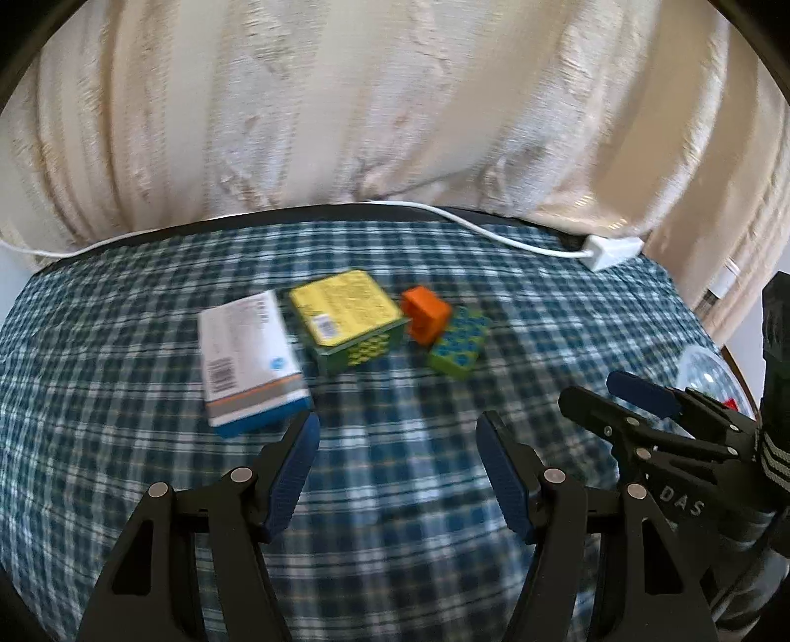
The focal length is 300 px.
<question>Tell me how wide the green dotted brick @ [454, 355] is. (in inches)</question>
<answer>Around 1.2 in across.</answer>
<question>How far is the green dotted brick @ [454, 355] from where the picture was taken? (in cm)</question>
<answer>It's roughly 21.2 cm from the lens.</answer>
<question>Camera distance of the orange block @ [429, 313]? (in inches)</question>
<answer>That's 8.4 in.</answer>
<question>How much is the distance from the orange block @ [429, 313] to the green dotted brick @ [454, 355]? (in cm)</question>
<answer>Roughly 3.4 cm in a straight line.</answer>
